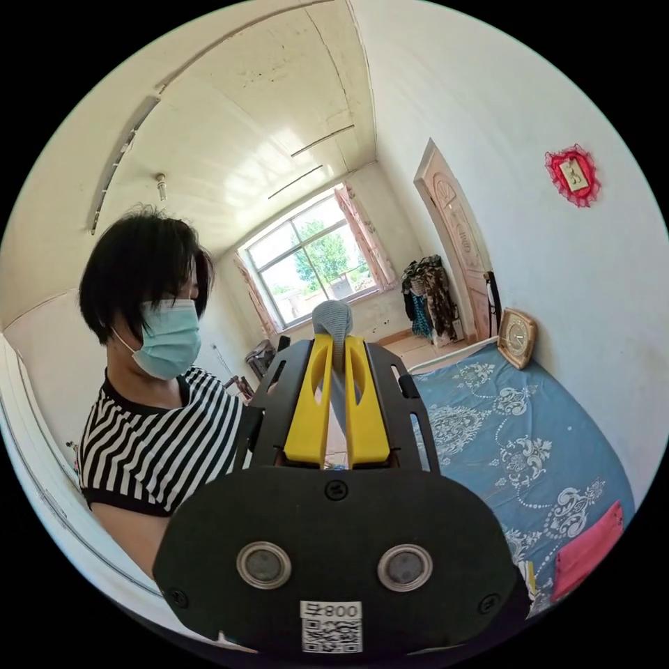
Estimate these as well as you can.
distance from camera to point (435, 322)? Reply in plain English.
Approximately 2.69 m.
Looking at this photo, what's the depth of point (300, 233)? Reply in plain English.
About 3.87 m.
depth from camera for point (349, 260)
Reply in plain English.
3.80 m, roughly.
